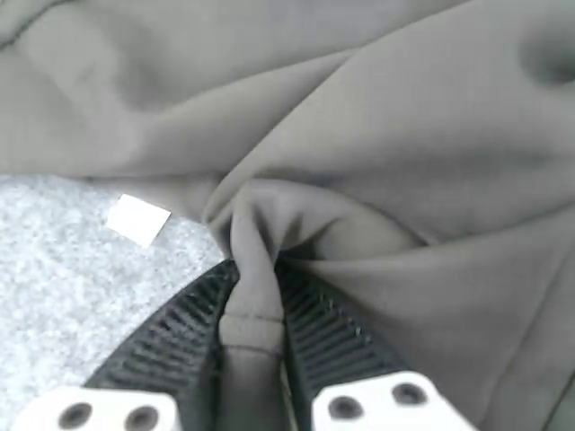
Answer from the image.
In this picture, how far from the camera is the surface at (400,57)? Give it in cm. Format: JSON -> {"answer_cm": 13.0}
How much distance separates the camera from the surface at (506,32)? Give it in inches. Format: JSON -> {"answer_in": 5.0}
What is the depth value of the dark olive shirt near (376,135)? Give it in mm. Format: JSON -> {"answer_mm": 131}
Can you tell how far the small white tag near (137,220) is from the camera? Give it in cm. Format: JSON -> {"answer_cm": 12.4}
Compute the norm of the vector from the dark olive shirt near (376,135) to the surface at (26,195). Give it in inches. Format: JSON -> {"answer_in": 4.2}
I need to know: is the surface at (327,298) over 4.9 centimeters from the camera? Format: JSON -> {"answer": true}
